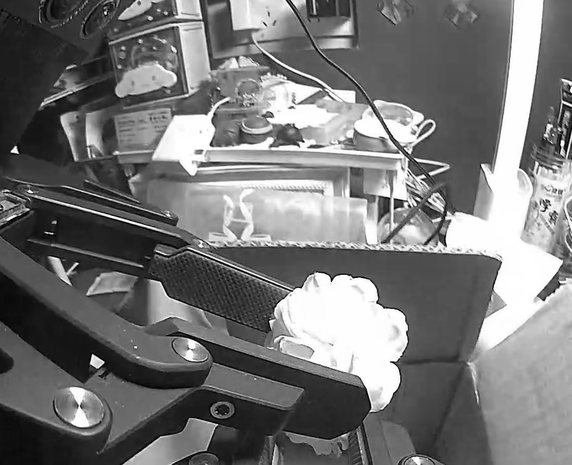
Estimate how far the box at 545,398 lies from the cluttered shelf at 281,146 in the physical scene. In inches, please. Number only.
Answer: 12.3
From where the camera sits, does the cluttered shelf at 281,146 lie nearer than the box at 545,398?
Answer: no
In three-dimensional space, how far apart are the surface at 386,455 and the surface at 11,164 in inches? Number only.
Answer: 5.8
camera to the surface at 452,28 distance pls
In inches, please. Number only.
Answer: 15.9
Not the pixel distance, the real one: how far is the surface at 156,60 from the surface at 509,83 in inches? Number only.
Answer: 14.1
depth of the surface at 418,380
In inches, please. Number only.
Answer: 7.8
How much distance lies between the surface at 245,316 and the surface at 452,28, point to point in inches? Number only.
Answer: 17.8
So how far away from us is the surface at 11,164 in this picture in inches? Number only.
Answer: 4.3
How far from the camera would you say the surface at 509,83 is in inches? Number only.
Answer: 11.2
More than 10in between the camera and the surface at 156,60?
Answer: yes
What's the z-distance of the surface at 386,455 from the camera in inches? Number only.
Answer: 3.1
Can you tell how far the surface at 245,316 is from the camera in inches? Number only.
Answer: 5.1
